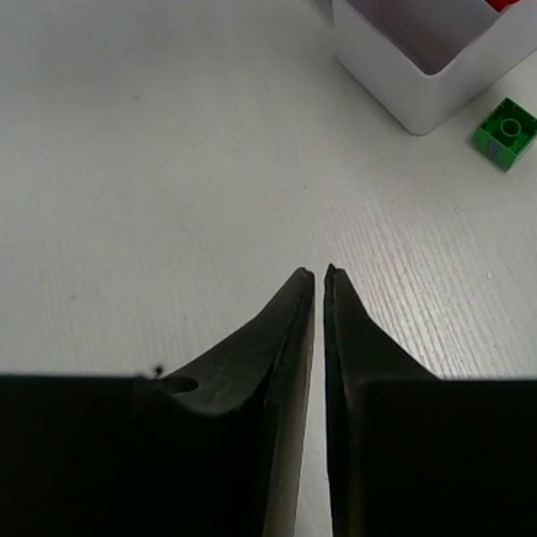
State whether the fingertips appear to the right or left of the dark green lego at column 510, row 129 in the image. left
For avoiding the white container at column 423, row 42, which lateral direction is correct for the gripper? left
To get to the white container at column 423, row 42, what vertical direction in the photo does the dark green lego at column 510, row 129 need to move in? up
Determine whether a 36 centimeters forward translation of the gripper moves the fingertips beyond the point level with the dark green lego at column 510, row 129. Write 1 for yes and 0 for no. 1
